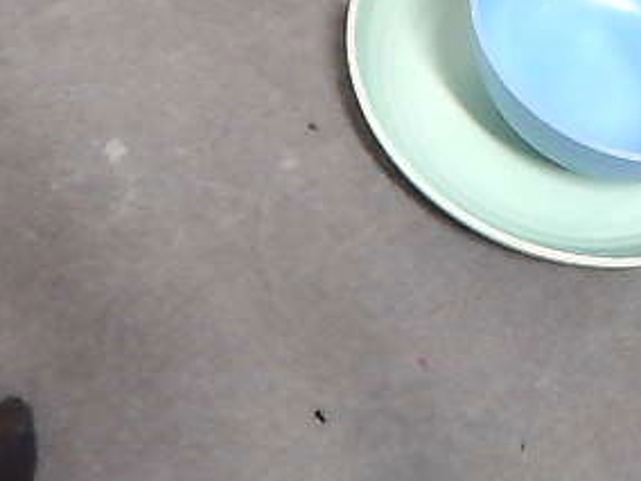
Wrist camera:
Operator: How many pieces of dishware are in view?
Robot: There are two pieces of dishware in view.
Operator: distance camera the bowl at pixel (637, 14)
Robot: About 44.3cm.
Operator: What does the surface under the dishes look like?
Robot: It is a plain greyish-brown surface with a few small specks and marks.
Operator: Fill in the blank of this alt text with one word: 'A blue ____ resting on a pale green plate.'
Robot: Bowl
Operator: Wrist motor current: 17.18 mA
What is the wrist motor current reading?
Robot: 17.18 mA
